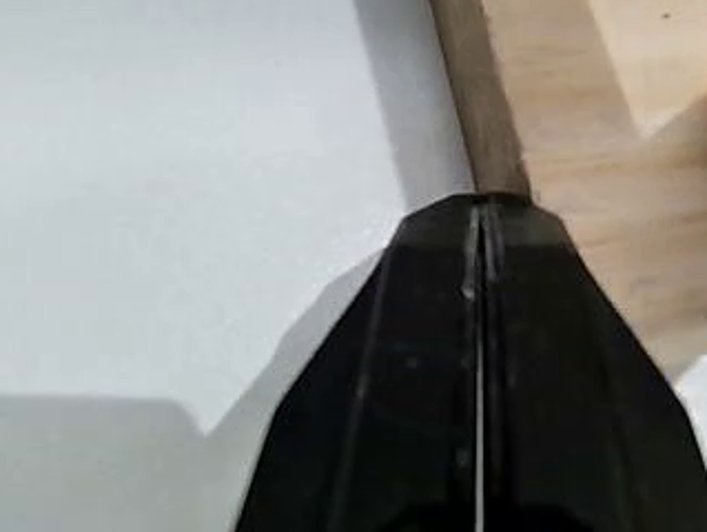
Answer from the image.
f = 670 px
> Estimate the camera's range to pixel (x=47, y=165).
Roughly 4.9 inches.
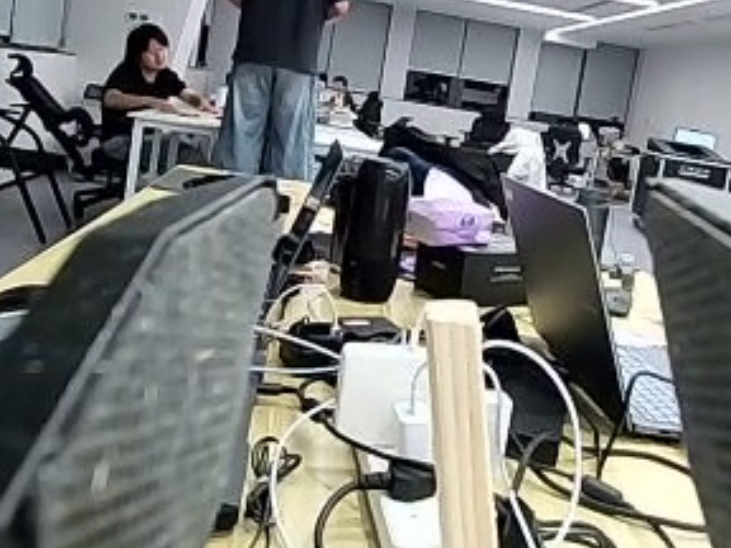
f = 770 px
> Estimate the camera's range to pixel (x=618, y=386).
Roughly 30.8 inches.
